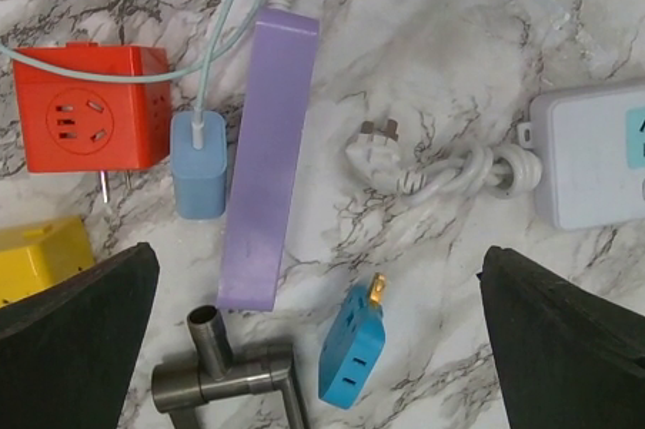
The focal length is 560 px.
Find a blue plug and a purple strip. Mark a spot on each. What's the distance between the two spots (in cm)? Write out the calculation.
Blue plug: at (356, 341), depth ≈ 29.4 cm
Purple strip: at (286, 44), depth ≈ 26.9 cm
Gap in the image plane ≈ 15.3 cm
Depth gap = 29.4 − 26.9 = 2.5 cm
Straight-line distance = √(gap in the image plane² + depth gap²) = √(15.3² + 2.5²) = 15.5 cm
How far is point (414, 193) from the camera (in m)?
0.299
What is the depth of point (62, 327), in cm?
9.9
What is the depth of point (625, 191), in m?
0.318
